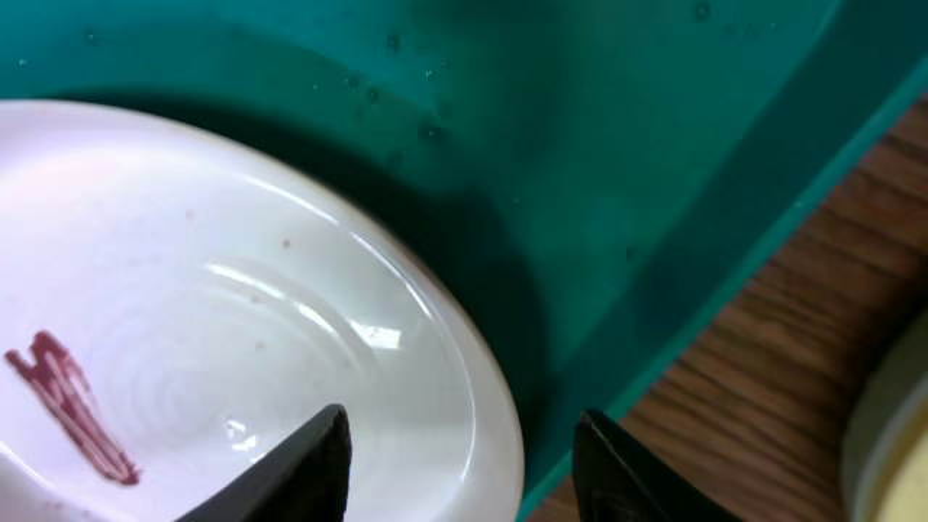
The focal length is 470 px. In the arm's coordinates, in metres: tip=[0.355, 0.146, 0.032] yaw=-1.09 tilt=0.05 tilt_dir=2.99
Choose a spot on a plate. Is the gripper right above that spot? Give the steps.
Plate: at (190, 334)
Where the gripper would land: (462, 357)
Error right in the image: about -0.072 m
Error up in the image: about -0.001 m
Image right, in the arm's axes = (cos(yaw), sin(yaw)) = (cos(-1.09), sin(-1.09)) = (0.462, -0.887)
Image up, in the arm's axes = (-sin(yaw), cos(yaw)) = (0.887, 0.462)
Move = error right * image right + error up * image up = -0.072 * (0.462, -0.887) + (-0.001) * (0.887, 0.462) = (-0.034, 0.063) m
Target = tip + move = (0.355, 0.146) + (-0.034, 0.063) = (0.321, 0.209) m
Length of the move = sqrt((-0.034)^2 + 0.063^2) = 0.072 m
Lined up (within 0.02 m)? 0.072 >= 0.02, so no
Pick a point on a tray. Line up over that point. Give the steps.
Tray: at (624, 173)
Where the gripper would land: (462, 357)
Error right in the image: about 0.036 m
Error up in the image: about 0.043 m
Image right, in the arm's axes = (cos(yaw), sin(yaw)) = (cos(-1.09), sin(-1.09)) = (0.462, -0.887)
Image up, in the arm's axes = (-sin(yaw), cos(yaw)) = (0.887, 0.462)
Move = error right * image right + error up * image up = 0.036 * (0.462, -0.887) + 0.043 * (0.887, 0.462) = (0.055, -0.012) m
Target = tip + move = (0.355, 0.146) + (0.055, -0.012) = (0.410, 0.134) m
Length of the move = sqrt(0.055^2 + (-0.012)^2) = 0.056 m
Lined up already (within 0.02 m)? 0.056 >= 0.02, so no
